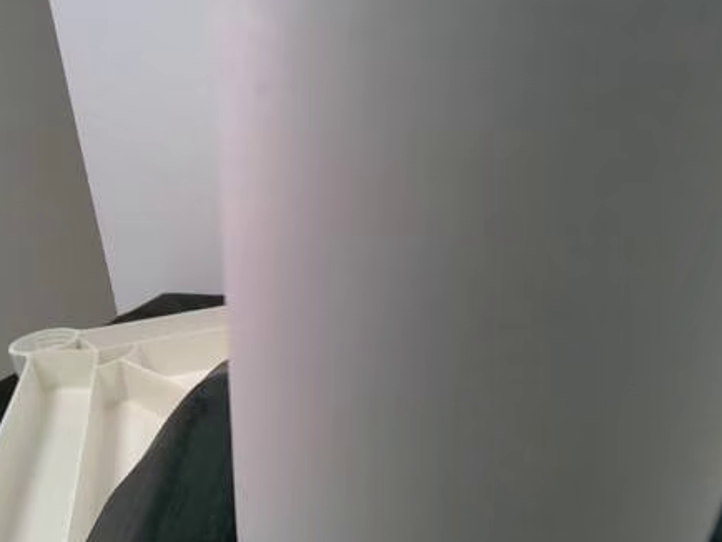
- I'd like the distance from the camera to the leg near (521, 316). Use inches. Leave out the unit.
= 1.9
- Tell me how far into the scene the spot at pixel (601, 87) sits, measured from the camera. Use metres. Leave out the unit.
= 0.044
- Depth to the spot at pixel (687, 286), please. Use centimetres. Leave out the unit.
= 4.9
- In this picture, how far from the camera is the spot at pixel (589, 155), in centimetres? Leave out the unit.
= 4.5
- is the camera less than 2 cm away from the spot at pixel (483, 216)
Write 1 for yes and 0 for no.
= 0
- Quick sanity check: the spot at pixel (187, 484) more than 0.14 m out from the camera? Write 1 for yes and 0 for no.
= 0
